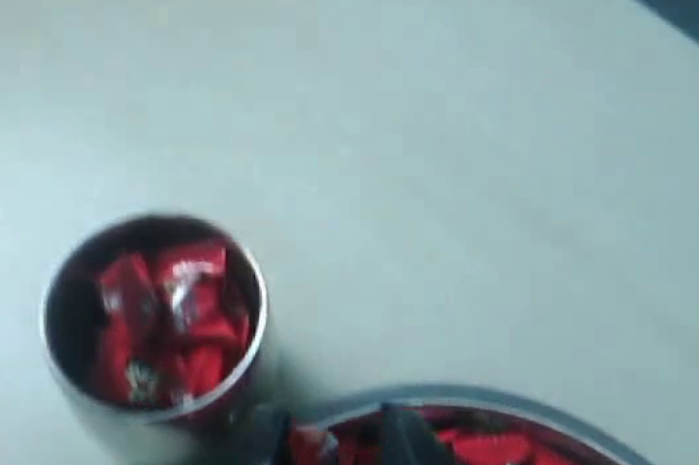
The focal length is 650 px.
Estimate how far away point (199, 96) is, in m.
0.331
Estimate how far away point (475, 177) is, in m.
0.328
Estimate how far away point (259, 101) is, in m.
0.333
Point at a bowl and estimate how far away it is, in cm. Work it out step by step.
Pixel: (157, 437)
Endpoints: (69, 399), (258, 264)
Span in pixels = √((258 - 69)² + (399 - 264)²) = 232 px
True span ≈ 6.7 cm
Distance from the camera = focal length × true span / span in pixels = 650 × 6.7 / 232 = 18.8 cm
